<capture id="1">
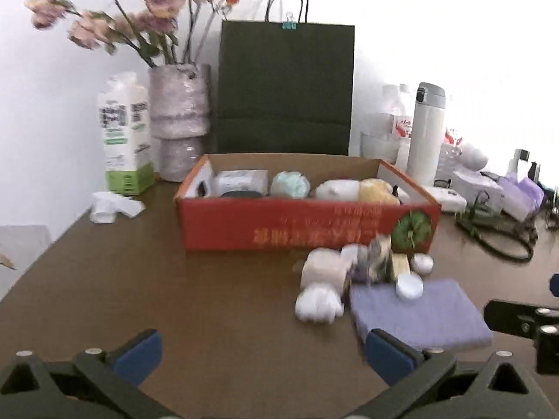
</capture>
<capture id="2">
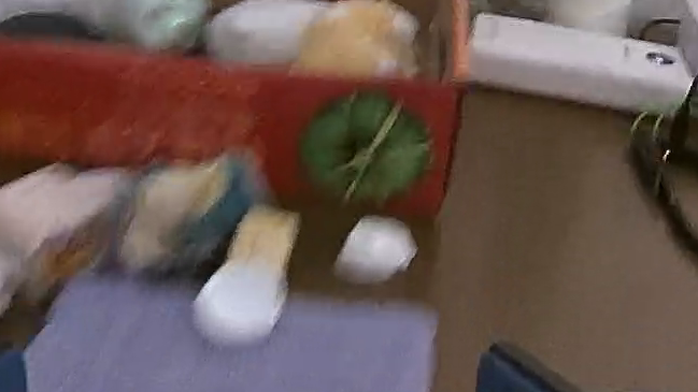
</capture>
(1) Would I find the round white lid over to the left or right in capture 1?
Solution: right
